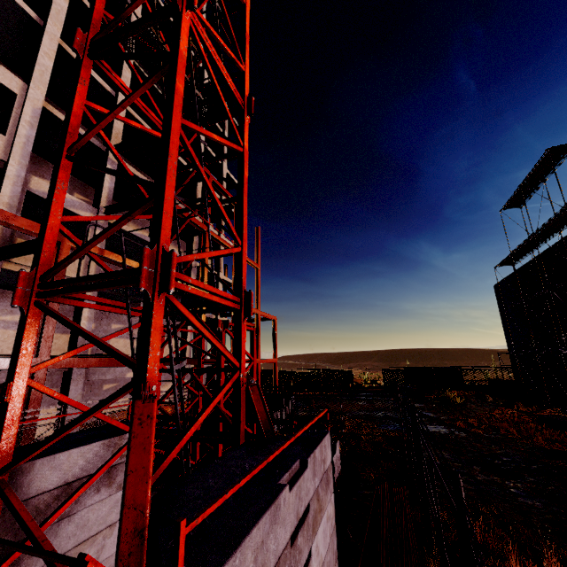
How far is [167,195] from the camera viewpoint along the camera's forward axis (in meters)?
3.92

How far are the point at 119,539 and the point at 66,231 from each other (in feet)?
15.2

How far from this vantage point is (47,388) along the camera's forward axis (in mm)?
4363

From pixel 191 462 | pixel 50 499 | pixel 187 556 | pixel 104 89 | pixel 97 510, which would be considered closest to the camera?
pixel 187 556

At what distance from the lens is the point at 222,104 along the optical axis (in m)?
6.04

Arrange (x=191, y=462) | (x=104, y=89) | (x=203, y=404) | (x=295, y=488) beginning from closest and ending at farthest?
(x=295, y=488) < (x=191, y=462) < (x=203, y=404) < (x=104, y=89)

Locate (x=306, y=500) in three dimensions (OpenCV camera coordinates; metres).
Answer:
(0.30, 2.86, 3.73)

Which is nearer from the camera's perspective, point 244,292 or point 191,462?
point 244,292

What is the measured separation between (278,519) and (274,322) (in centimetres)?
2491

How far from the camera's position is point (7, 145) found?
38.2ft

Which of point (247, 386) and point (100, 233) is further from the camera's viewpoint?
point (247, 386)

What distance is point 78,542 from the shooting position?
474 cm

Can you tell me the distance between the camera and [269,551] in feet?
8.50

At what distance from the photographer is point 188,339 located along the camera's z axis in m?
20.9

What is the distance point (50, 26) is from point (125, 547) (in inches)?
829

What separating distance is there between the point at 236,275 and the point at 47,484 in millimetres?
4504

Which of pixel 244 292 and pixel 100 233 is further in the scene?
pixel 244 292

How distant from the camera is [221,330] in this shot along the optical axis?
8.76 meters

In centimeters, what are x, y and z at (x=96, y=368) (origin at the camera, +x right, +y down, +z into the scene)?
(-936, 427, 1416)

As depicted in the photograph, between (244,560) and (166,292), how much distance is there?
2833 mm

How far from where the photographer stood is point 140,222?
23203 millimetres

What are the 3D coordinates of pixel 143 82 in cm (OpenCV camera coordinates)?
(-233, -336, 474)

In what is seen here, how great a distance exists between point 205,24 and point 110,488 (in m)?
9.22
